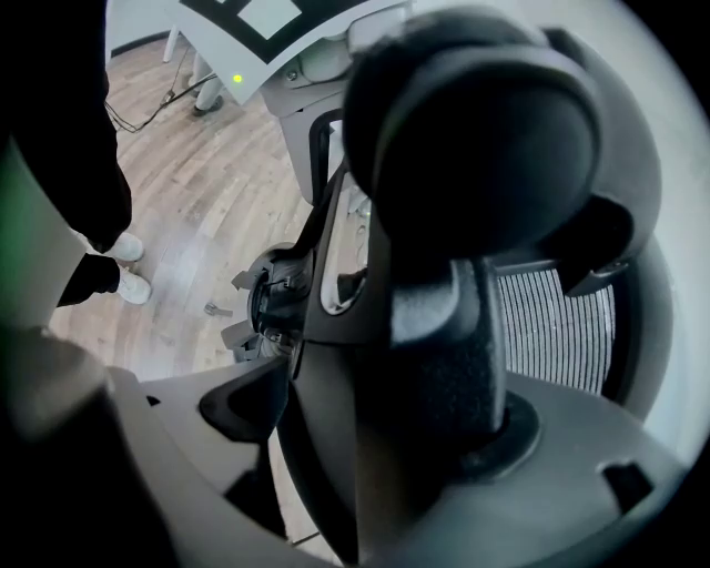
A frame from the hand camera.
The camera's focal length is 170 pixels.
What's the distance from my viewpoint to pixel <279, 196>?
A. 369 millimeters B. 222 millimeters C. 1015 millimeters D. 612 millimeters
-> C
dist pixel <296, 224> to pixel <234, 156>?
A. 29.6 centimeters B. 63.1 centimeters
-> B
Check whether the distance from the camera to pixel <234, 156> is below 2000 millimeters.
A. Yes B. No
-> A
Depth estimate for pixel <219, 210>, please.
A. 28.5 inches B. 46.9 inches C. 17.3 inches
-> A
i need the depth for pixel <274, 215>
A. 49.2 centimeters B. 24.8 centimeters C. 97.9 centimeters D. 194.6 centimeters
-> C
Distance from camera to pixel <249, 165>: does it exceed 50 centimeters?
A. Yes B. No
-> A
